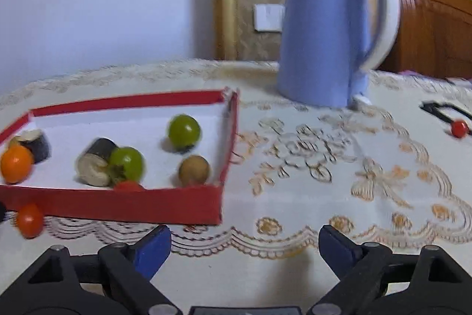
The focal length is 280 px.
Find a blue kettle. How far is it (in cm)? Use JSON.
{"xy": [328, 53], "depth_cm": 34.1}
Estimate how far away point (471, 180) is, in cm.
22.2
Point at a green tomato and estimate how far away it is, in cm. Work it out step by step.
Location: (185, 130)
Edge pixels: (174, 117), (193, 146)
Span in the image = √((193 - 174)² + (146 - 117)²) = 35 px
Actual span ≈ 3.3 cm
Depth = focal length · actual span / span in the image = 280 · 3.3 / 35 = 26.4 cm
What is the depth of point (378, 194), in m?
0.212
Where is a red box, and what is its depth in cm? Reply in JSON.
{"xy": [168, 204], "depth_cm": 17.6}
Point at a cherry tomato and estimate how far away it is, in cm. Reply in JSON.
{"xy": [29, 217], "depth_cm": 16.2}
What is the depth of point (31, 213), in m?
0.164
